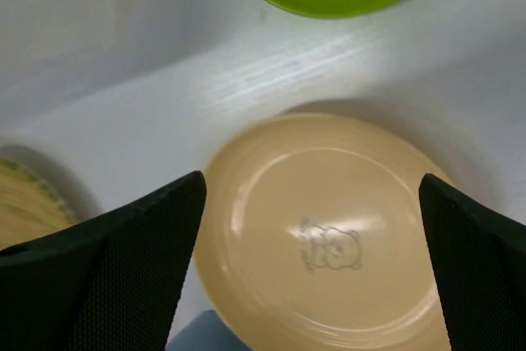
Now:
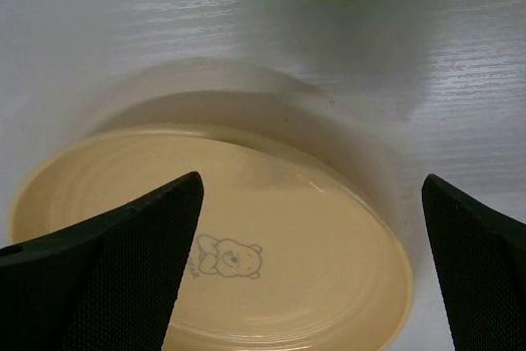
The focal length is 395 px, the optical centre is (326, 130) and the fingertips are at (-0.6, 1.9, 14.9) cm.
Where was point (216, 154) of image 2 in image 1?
[316, 149]
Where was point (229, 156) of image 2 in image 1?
[327, 150]
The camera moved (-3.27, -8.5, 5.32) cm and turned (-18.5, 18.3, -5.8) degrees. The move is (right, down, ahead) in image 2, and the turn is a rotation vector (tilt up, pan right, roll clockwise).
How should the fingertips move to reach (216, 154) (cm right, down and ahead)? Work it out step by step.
Same point in image 1: (316, 149)
Lens distortion: small
Without the rotation = (316, 149) rotated by (18.5, -18.3, 5.8) degrees = (185, 6)
Disparity in y = 6 - 154 = -148 px
Pixels from centre = 6 - 130 = -124 px
Depth = (focal length × move down - pixels from centre × move ahead) / disparity = (395 × (-8.5) - (-124) × 5.32) / (-148) = (-3357.5 - (-659.68)) / (-148) = -2697.82 / (-148) = 18.2 cm
Right of the camera = (x - centre x) × depth / focal length = (216 - 326) × 18.2 / 395 = -5.1 cm
Down from the camera = (y - centre y) × depth / focal length = (154 - 130) × 18.2 / 395 = 1.1 cm
Offset = (right, down, depth) - fingertips = (-5.1, 1.1, 18.2) - (-0.6, 1.9, 14.9) = (-4.5, -0.8, 3.3) cm
Between the fingers? no
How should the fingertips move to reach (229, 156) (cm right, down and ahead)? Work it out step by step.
Same point in image 1: (327, 150)
Lens distortion: small
Without the rotation = (327, 150) rotated by (18.5, -18.3, 5.8) degrees = (198, 9)
Disparity in y = 9 - 156 = -147 px
Pixels from centre = 9 - 130 = -121 px
Depth = (focal length × move down - pixels from centre × move ahead) / disparity = (395 × (-8.5) - (-121) × 5.32) / (-147) = (-3357.5 - (-643.72)) / (-147) = -2713.78 / (-147) = 18.5 cm
Right of the camera = (x - centre x) × depth / focal length = (229 - 326) × 18.5 / 395 = -4.5 cm
Down from the camera = (y - centre y) × depth / focal length = (156 - 130) × 18.5 / 395 = 1.2 cm
Offset = (right, down, depth) - fingertips = (-4.5, 1.2, 18.5) - (-0.6, 1.9, 14.9) = (-3.9, -0.7, 3.6) cm
Between the fingers? no
